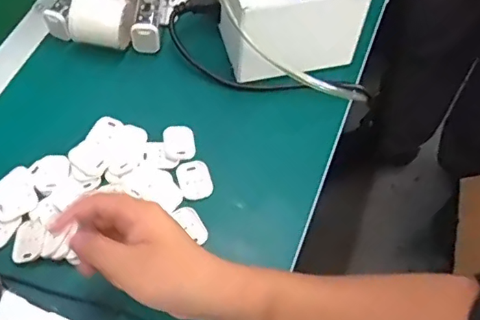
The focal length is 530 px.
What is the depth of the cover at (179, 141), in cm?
53.1
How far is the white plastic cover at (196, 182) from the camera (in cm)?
51.3
